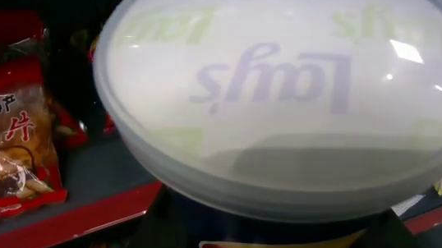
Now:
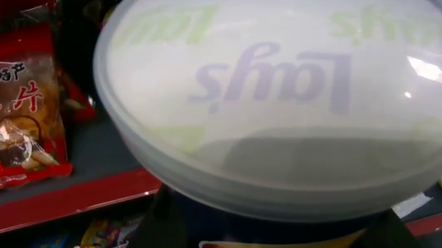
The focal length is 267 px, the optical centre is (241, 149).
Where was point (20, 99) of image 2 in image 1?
[11, 130]
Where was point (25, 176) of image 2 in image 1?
[20, 205]
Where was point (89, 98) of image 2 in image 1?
[81, 123]
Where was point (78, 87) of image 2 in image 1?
[69, 113]
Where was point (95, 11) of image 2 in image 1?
[82, 40]
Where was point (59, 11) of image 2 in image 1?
[47, 42]
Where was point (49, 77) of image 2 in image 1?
[40, 106]
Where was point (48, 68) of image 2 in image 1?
[38, 98]
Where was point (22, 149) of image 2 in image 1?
[16, 179]
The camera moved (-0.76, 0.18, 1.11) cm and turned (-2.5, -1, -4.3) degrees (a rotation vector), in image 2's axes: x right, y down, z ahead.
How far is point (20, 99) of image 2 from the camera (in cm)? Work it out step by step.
Match in image 1: (11, 130)
Lens distortion: small
Without the rotation = (11, 130) rotated by (2.5, 1, 4.3) degrees = (20, 102)
Disparity in y = 102 − 99 = 3 px, too small to triangulate
Estimated depth ≈ 39.3 cm
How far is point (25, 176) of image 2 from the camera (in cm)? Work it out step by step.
Match in image 1: (20, 205)
Lens distortion: small
Without the rotation = (20, 205) rotated by (2.5, 1, 4.3) degrees = (26, 176)
Disparity in x = 26 − 25 = 1 px, too small to triangulate
Estimated depth ≈ 37.6 cm
